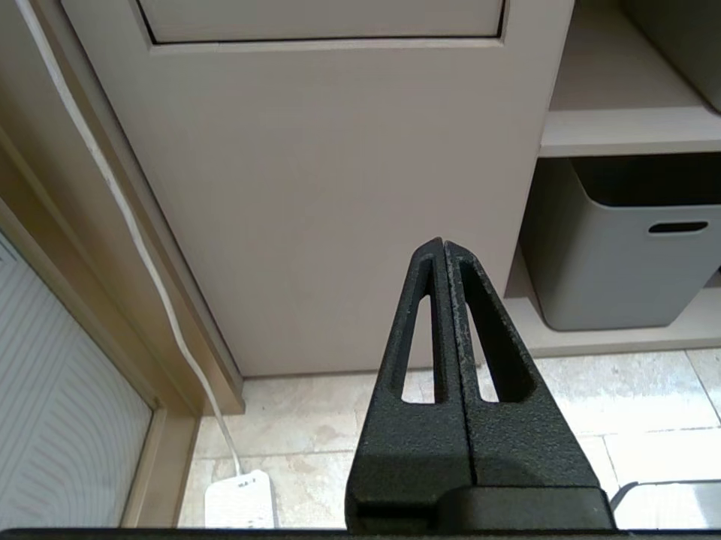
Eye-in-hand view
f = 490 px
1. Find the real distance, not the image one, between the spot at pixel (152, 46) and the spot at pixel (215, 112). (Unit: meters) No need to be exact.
0.07
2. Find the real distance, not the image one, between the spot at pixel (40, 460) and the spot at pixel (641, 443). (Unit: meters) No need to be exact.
0.77
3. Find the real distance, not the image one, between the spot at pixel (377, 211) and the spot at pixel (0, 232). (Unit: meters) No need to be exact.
0.35
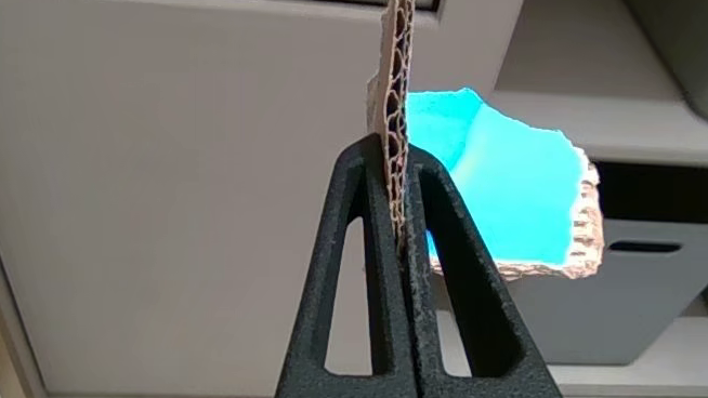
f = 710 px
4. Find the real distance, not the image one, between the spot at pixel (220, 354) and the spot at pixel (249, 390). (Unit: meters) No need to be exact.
0.09
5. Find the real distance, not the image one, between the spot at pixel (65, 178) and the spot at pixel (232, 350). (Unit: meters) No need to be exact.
0.30
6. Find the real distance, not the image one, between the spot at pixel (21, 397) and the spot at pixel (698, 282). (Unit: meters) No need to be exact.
0.74
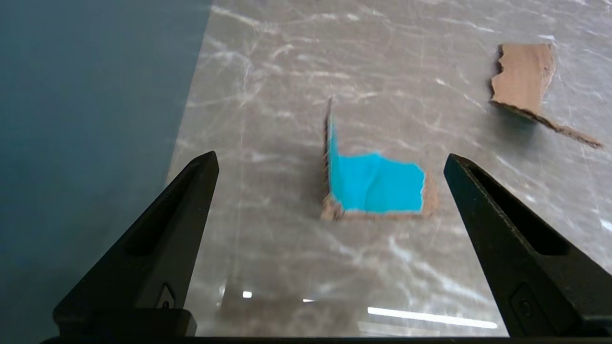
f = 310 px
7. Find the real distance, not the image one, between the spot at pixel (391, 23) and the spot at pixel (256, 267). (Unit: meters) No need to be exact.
0.24
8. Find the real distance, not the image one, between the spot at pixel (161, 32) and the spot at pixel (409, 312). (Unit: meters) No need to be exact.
0.26
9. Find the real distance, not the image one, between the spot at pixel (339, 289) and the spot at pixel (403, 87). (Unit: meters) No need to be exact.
0.16
